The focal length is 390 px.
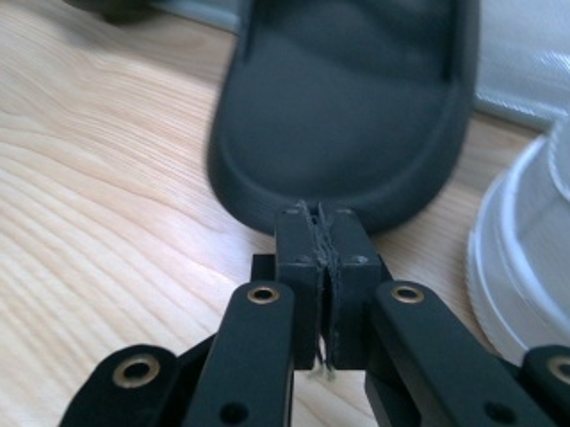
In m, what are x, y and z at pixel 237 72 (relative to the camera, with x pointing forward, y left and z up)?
(0.153, 0.019, 0.056)

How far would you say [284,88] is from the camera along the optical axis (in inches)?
5.69

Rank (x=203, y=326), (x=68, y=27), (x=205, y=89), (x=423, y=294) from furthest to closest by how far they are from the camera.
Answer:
(x=68, y=27) → (x=205, y=89) → (x=203, y=326) → (x=423, y=294)

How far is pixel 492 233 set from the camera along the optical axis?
112 mm

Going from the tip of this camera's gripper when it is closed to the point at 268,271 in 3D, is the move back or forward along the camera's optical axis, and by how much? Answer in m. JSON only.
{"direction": "back", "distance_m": 0.024}

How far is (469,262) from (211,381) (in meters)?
0.102

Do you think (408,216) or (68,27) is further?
(68,27)

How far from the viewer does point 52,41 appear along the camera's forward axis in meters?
0.256

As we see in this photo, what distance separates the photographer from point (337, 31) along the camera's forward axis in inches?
5.98

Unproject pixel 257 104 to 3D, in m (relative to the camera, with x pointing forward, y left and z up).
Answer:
(0.140, 0.010, 0.040)

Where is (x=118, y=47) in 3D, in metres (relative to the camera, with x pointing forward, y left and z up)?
(0.242, 0.105, 0.105)

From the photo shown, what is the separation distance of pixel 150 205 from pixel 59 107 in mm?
100

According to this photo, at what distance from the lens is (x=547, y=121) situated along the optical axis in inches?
6.42

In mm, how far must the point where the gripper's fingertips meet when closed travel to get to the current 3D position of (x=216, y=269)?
60

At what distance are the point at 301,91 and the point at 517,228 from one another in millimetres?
83

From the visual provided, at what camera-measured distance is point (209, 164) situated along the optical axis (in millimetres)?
128

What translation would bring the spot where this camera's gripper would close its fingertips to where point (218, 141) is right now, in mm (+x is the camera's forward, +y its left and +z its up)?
(15, 30, 30)

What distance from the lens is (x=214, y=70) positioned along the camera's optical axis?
217 millimetres

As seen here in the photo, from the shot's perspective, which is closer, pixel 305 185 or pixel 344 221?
pixel 344 221

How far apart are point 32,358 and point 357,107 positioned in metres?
0.156

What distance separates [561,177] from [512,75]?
0.397 feet

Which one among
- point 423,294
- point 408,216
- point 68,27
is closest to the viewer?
point 423,294

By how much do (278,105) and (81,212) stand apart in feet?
0.365

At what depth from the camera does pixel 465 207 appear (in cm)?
15.5

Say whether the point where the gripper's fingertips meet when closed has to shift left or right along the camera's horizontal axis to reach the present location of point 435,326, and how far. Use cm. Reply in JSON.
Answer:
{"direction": "right", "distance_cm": 1.7}

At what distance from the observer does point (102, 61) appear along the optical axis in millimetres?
237

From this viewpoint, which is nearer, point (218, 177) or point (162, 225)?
point (218, 177)
